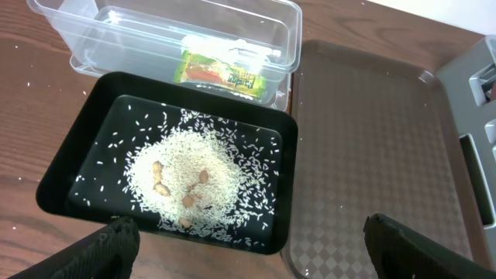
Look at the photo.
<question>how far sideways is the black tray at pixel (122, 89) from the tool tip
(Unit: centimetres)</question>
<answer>left by 18.0</answer>
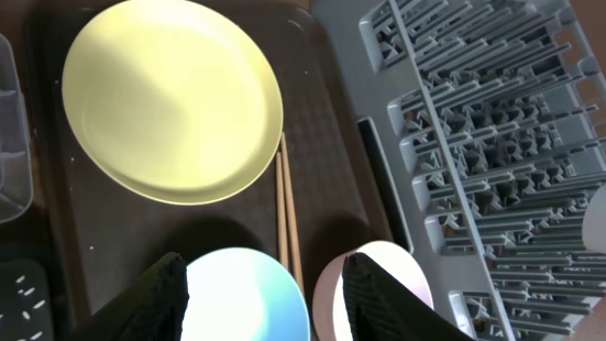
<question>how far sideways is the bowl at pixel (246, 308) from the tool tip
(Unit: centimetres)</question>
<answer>left by 1.3</answer>
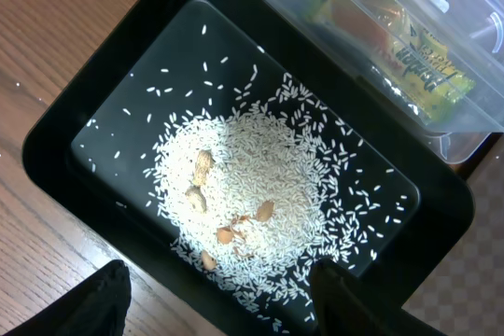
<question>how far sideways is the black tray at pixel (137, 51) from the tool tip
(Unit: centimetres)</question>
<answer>left by 6.0</answer>
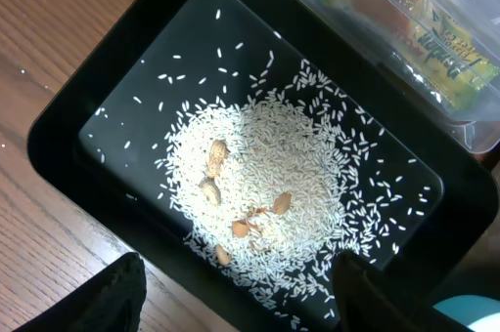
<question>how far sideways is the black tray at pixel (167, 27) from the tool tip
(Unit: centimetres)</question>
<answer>left by 5.0</answer>
